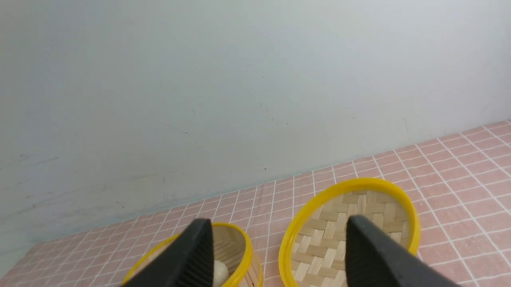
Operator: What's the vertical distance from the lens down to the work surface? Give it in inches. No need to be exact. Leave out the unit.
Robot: 15
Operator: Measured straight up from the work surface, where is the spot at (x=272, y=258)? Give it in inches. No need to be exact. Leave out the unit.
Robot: 0
